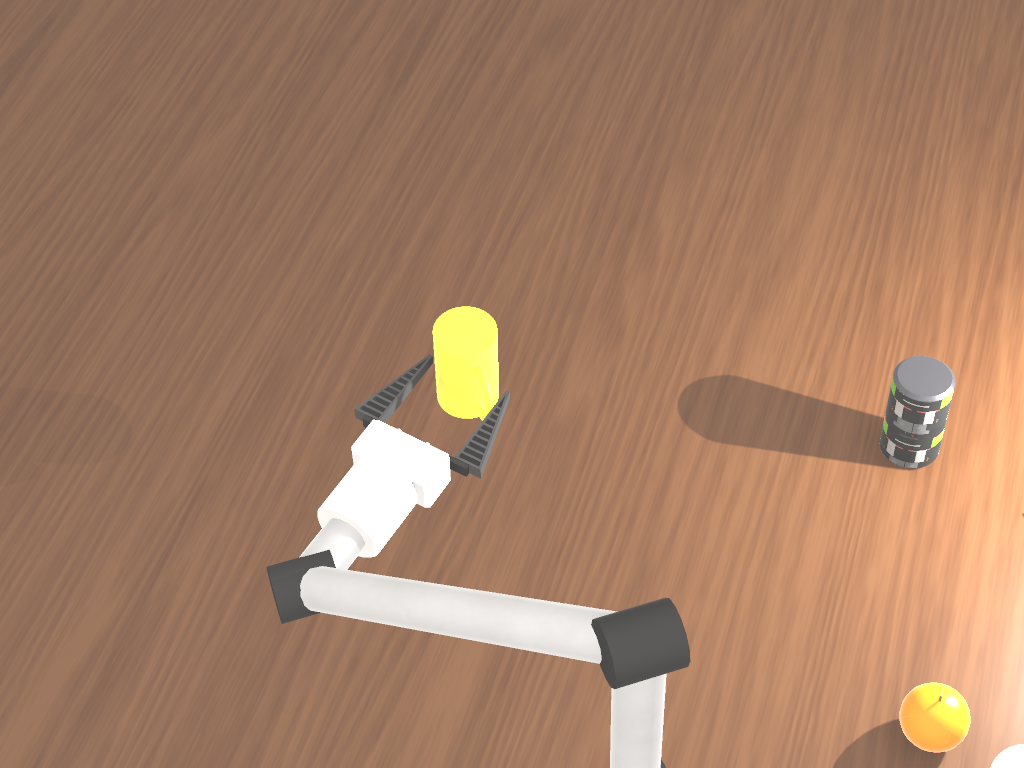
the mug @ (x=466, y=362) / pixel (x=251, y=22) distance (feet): 3
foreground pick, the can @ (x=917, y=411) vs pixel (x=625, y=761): pixel (x=625, y=761)
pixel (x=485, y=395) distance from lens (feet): 6
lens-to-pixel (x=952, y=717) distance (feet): 6
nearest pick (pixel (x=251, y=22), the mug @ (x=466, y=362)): mug @ (x=466, y=362)
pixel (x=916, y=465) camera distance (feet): 6
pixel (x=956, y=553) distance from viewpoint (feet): 6
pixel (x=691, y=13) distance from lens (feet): 8
